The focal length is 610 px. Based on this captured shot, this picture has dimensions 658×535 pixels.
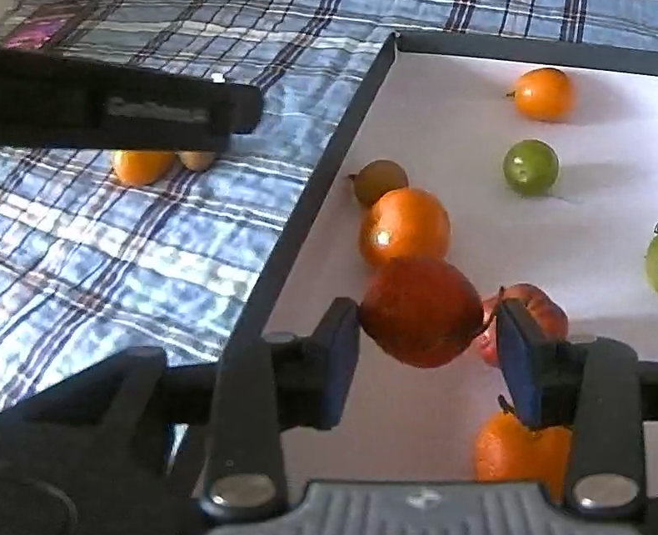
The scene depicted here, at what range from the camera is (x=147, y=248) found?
0.31 m

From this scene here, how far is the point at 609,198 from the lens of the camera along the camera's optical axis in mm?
281

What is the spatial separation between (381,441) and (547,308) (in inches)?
2.98

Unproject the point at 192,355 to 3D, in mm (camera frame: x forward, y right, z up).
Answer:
(255, -57, -38)

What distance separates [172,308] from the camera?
280mm

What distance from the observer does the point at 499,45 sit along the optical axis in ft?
1.09

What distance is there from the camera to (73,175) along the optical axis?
0.36 metres

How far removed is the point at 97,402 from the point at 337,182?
21.4 cm

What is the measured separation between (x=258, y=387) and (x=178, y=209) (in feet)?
0.84

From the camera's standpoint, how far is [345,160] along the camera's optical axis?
293mm

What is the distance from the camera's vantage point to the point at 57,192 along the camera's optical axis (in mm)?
352

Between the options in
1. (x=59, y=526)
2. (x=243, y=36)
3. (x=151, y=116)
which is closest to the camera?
(x=59, y=526)

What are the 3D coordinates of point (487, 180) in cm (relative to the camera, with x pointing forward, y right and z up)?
(30.2, 8.0, 4.3)

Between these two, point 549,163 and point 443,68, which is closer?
point 549,163

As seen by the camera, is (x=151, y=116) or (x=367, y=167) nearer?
(x=151, y=116)

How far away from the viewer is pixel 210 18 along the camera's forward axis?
1.576 feet

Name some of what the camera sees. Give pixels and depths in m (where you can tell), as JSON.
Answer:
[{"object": "small brown fruit", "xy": [381, 182]}, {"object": "red fruit", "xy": [424, 312], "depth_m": 0.131}]

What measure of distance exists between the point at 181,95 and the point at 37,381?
0.552 feet
